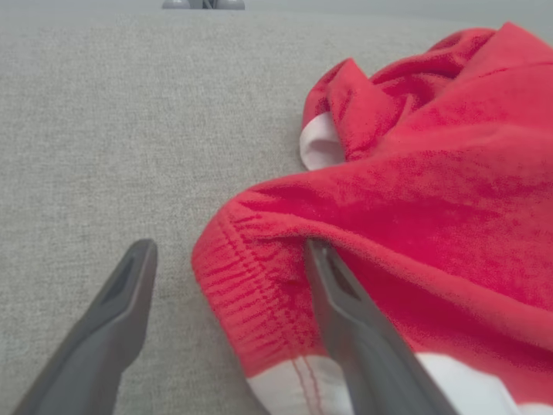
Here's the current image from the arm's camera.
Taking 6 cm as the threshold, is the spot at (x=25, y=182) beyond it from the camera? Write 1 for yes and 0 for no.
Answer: 1
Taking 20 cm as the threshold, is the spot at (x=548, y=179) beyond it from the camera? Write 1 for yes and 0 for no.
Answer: 0
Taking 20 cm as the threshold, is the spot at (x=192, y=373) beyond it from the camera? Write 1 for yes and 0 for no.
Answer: 0
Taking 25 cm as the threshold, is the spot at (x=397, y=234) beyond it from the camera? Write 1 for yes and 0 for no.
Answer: 0
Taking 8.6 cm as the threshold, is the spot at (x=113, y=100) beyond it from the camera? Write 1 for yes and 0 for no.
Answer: 1
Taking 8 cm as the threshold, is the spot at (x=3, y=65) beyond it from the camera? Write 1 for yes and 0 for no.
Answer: 1
